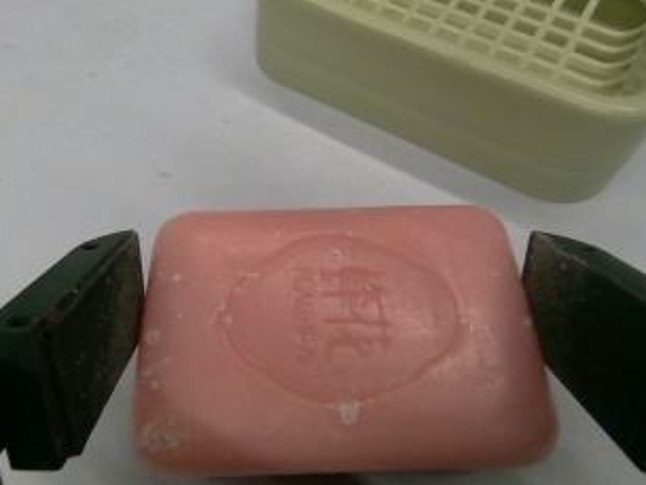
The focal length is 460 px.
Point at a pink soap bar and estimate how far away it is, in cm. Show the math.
Pixel: (342, 346)
Opposite edges: (140, 345), (534, 336)
Apparent span = sqrt((534 - 140)^2 + (345 - 336)^2) = 394 px
Physical span: about 6.7 cm
Distance = focal length * physical span / apparent span = 460 * 6.7 / 394 = 7.8 cm
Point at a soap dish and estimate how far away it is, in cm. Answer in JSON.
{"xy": [437, 100], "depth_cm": 12.7}
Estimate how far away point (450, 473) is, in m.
0.098
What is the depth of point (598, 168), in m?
0.120
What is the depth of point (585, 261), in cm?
7.5
